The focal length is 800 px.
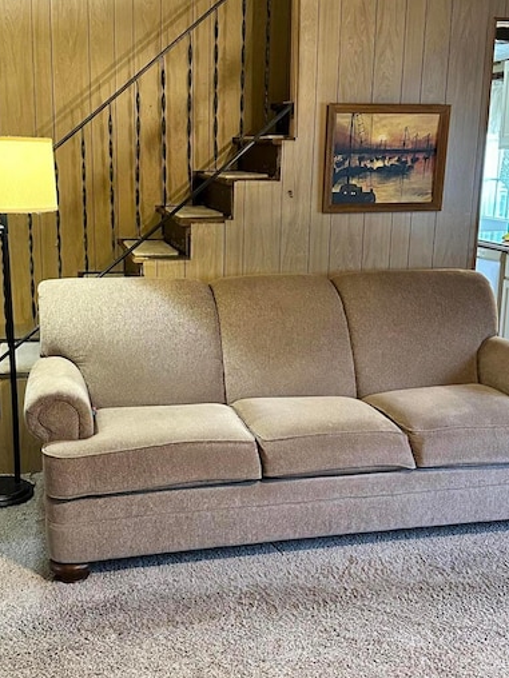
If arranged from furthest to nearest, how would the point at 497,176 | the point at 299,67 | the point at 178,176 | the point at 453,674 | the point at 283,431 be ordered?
the point at 497,176 > the point at 178,176 > the point at 299,67 > the point at 283,431 > the point at 453,674

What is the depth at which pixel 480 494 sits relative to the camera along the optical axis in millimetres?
3178

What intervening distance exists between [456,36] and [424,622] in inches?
109

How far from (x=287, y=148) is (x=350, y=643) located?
227cm

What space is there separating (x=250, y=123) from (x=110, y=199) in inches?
35.8

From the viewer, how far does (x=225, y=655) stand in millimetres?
2408

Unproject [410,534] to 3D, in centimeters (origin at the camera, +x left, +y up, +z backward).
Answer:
(-63, -78, -324)

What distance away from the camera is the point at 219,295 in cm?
359

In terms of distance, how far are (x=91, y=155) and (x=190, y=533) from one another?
2.33m

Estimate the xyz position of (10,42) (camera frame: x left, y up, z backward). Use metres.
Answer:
(1.26, 1.54, -4.09)

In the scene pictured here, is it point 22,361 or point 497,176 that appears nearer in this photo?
point 22,361

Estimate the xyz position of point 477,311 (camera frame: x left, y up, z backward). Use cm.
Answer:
(-105, 13, -382)

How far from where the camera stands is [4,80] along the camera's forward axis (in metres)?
4.13

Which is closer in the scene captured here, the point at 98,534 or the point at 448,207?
the point at 98,534

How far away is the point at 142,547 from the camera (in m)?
2.83

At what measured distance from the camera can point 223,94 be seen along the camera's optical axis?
446cm

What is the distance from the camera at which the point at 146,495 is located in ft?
9.18

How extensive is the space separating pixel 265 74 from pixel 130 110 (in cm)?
80

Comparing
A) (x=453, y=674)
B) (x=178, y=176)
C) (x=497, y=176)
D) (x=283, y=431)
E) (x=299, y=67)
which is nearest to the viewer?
(x=453, y=674)

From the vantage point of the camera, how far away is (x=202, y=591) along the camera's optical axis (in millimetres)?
2753

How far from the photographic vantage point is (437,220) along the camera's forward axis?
4.11m

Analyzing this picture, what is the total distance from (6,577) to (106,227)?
220 cm
